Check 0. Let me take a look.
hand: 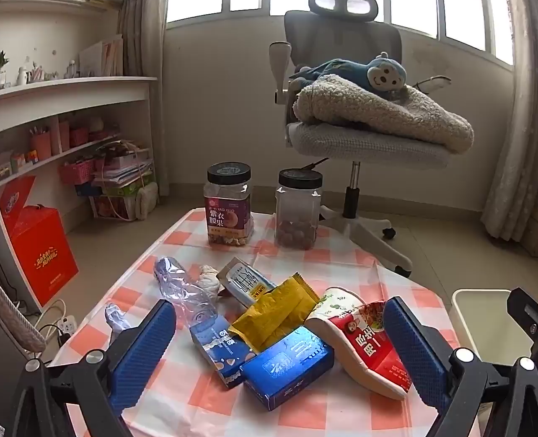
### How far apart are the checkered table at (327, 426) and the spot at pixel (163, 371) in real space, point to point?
Roughly 0.221m.

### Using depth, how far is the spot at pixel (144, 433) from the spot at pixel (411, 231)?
Roughly 1.360m.

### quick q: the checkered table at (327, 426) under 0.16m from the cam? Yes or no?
No.

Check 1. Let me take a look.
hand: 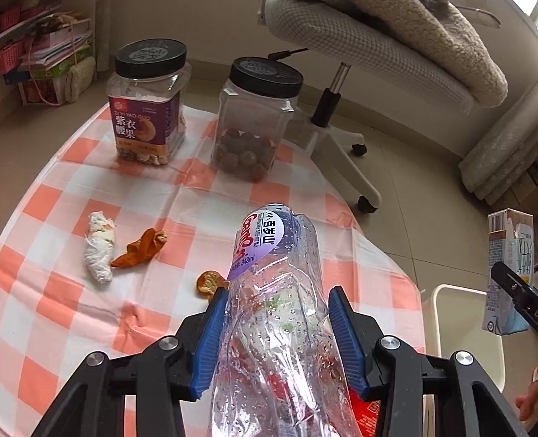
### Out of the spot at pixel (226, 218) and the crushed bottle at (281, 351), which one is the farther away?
The spot at pixel (226, 218).

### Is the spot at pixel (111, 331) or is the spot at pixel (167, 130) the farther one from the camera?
The spot at pixel (167, 130).

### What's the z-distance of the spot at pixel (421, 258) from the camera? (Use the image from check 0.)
Roughly 0.977m.

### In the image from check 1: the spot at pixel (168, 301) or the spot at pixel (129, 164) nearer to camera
The spot at pixel (168, 301).

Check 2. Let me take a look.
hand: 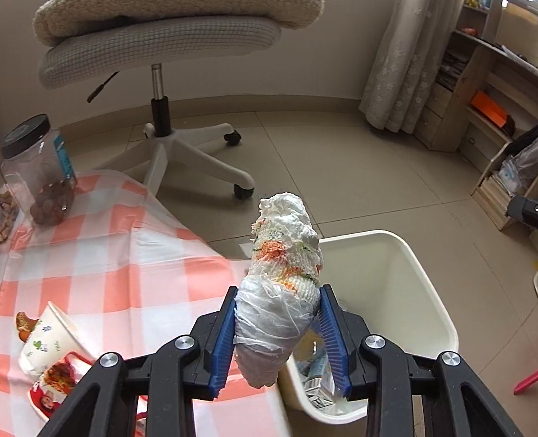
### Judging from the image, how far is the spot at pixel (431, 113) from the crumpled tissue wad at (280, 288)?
Roughly 1.451m.

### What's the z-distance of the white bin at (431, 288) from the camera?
Roughly 0.293m.

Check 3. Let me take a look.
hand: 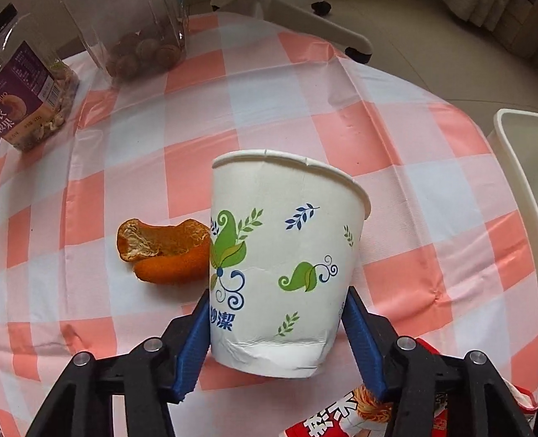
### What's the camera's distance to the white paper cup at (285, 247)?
Roughly 0.088m.

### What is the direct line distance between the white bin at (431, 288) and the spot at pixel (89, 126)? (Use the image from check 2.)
Roughly 1.393m.

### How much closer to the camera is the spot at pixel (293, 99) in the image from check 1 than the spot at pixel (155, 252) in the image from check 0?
0.245m.

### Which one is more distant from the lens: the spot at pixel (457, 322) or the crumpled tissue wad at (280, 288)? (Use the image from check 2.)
The spot at pixel (457, 322).

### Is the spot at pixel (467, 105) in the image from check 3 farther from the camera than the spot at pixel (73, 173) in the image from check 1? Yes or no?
Yes.

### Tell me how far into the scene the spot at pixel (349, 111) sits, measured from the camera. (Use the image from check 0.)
Roughly 0.567m.

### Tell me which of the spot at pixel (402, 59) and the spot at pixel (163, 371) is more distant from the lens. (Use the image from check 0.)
The spot at pixel (402, 59).

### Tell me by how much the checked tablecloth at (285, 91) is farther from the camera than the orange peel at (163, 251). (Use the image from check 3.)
Roughly 0.037m.

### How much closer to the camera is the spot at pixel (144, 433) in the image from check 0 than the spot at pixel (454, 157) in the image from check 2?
1.027m.

